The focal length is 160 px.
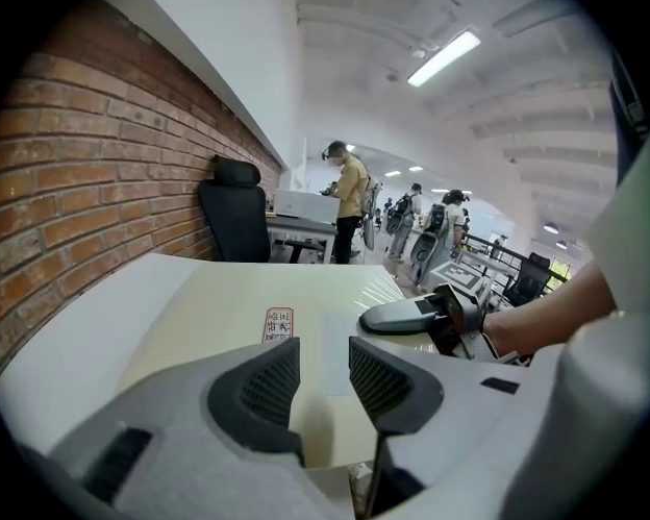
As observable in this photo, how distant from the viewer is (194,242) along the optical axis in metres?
0.64

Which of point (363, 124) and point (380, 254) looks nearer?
point (363, 124)

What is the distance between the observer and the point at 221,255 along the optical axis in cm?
71.6

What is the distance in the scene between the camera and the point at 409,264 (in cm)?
313.9

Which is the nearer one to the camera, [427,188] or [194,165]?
[194,165]

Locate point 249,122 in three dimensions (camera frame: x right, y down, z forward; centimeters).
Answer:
(-48.5, -89.7, 77.6)

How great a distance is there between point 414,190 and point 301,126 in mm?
2589

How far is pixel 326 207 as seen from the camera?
149.0 centimetres

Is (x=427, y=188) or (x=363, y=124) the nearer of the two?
(x=363, y=124)

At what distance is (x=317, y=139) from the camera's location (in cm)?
254.5

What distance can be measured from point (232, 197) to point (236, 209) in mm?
75

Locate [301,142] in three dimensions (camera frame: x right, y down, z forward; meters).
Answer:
(-0.416, -2.136, 2.466)

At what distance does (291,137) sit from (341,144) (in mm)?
1098

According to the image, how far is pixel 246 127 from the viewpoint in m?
0.91

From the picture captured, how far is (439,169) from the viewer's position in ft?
9.40

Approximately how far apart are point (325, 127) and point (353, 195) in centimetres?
194.9

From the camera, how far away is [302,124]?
233.2cm

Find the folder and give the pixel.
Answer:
(229, 308)
